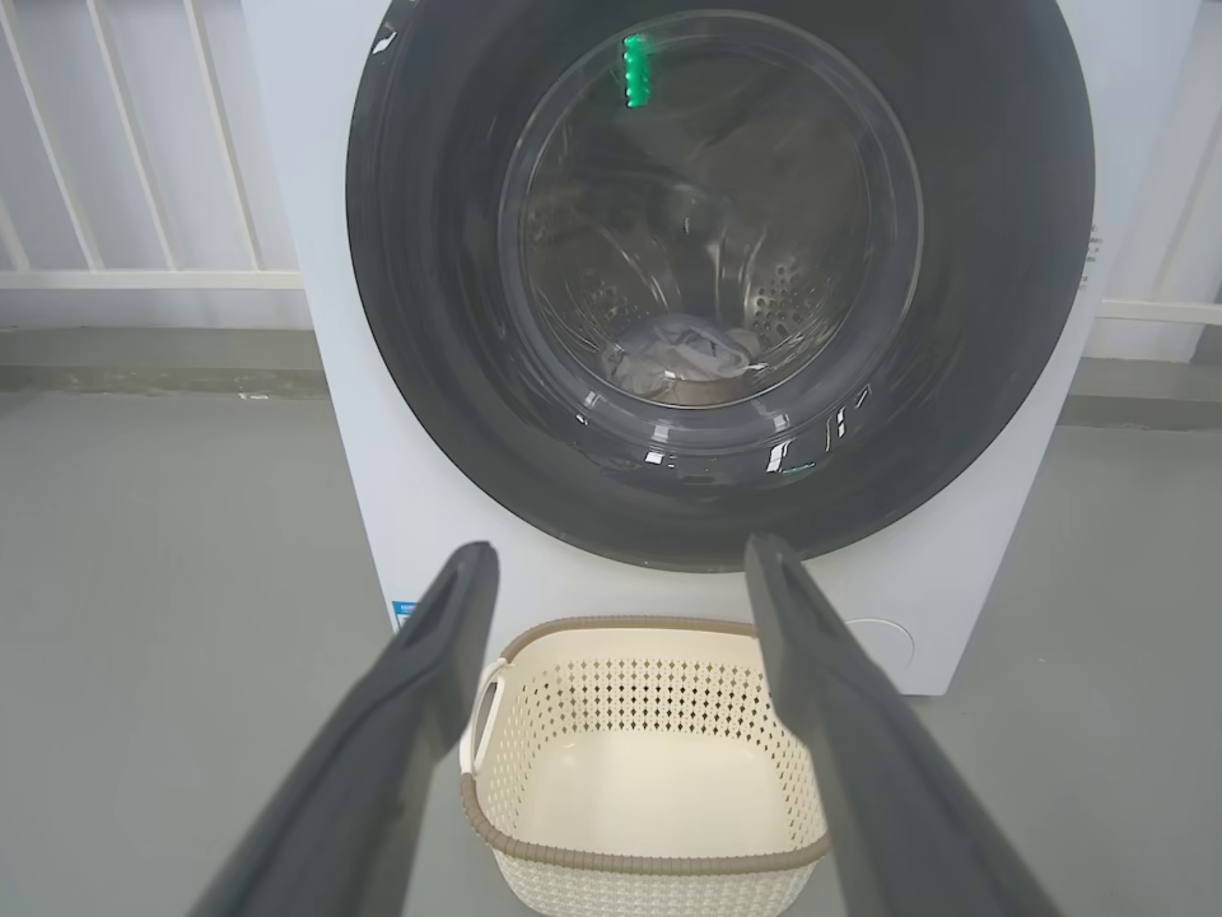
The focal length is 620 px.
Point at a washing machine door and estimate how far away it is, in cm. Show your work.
Pixel: (437, 254)
Endpoints: (358, 286), (1074, 286)
Size in the image = 1074 − 358 = 716 px
Real size ≈ 46.0 cm
Distance = focal length × real size / size in the image = 620 × 46.0 / 716 = 39.8 cm
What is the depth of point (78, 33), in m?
1.03
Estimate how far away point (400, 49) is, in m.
0.35
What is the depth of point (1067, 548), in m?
0.90
